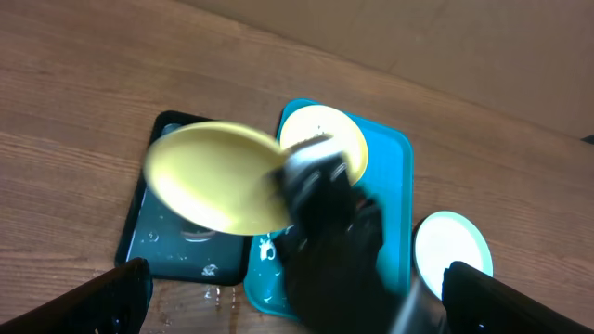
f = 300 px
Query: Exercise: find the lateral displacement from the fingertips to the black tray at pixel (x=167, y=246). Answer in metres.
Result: left by 0.205 metres
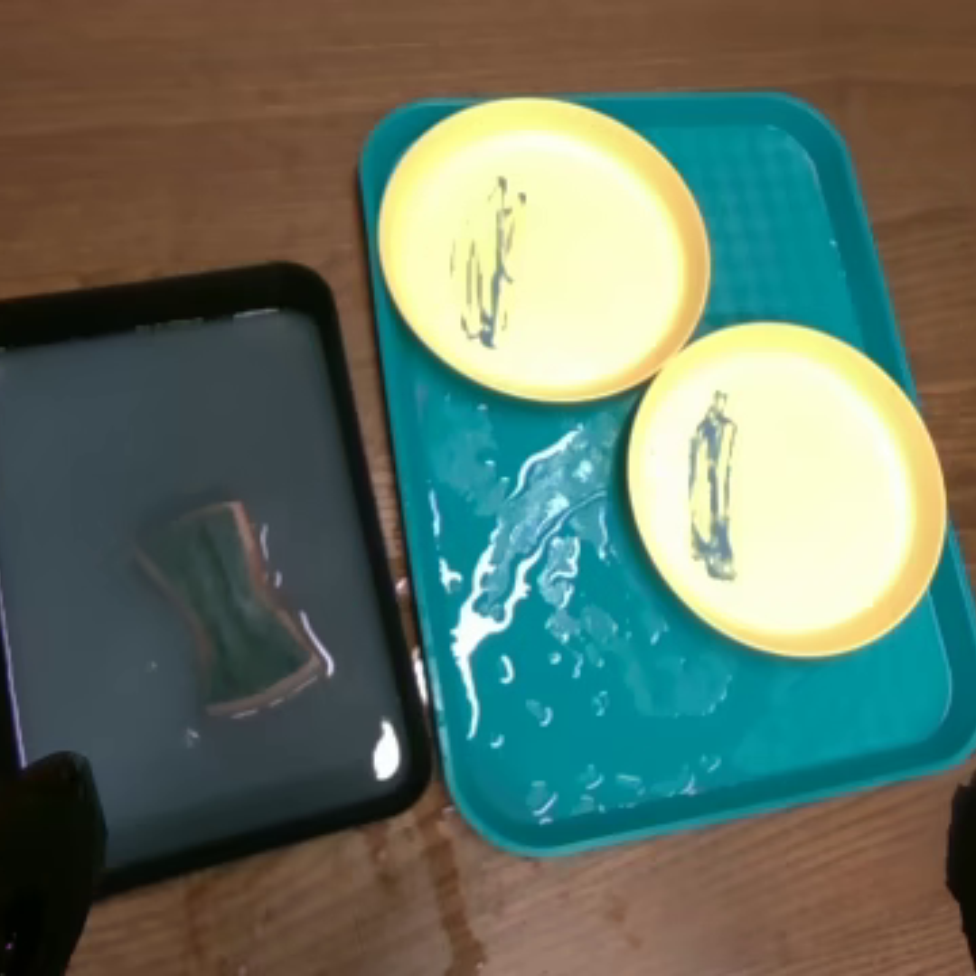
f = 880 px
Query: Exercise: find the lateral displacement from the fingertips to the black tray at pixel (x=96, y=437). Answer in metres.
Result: left by 0.215 metres
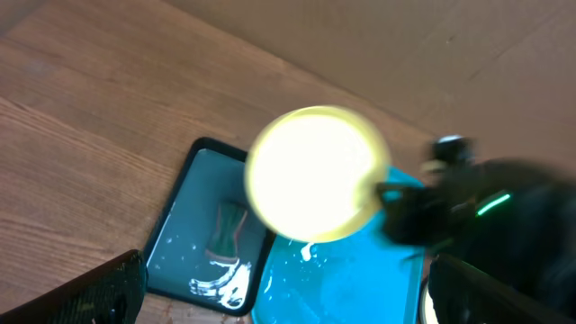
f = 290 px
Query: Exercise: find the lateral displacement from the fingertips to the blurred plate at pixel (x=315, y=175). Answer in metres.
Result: right by 0.036 metres
